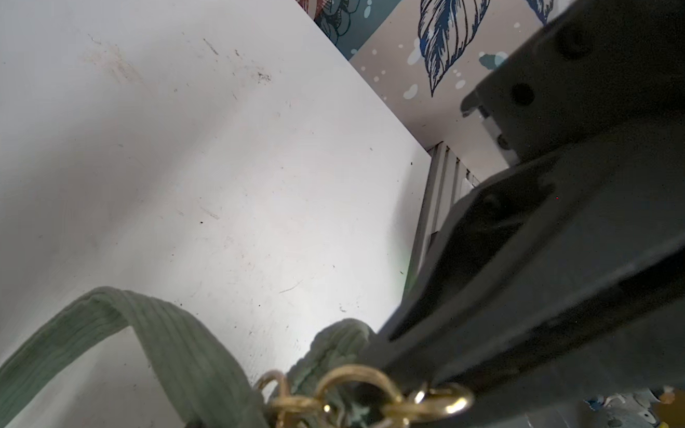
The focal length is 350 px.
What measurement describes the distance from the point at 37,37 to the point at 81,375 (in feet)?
0.80

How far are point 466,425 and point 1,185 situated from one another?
0.27 metres

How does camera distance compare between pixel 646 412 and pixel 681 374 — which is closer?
pixel 681 374

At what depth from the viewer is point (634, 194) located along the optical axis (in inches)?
3.00

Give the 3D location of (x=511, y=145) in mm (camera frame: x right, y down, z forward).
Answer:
(52, -20, 127)

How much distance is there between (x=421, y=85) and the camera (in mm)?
654

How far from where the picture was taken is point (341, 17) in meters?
0.62

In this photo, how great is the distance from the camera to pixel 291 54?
47.6 cm

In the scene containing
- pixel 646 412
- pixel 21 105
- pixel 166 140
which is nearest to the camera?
pixel 21 105

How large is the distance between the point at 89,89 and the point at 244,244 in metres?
0.17

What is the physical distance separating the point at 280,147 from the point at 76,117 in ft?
0.65

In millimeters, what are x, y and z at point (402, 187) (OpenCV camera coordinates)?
(81, -34, 537)

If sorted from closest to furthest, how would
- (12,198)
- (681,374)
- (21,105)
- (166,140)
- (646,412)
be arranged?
(681,374) → (12,198) → (21,105) → (166,140) → (646,412)

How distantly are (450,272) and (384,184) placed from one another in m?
0.40

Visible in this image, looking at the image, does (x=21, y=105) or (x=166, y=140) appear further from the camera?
(x=166, y=140)

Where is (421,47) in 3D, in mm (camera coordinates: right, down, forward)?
(119, -249, 616)

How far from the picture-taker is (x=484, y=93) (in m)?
0.13

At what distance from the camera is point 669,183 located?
0.250ft

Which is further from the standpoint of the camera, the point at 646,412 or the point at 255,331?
the point at 646,412

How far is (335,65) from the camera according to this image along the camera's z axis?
1.792 ft

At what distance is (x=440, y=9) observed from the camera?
0.58 m

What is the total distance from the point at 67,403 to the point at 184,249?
4.83 inches

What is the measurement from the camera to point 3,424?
14.8cm
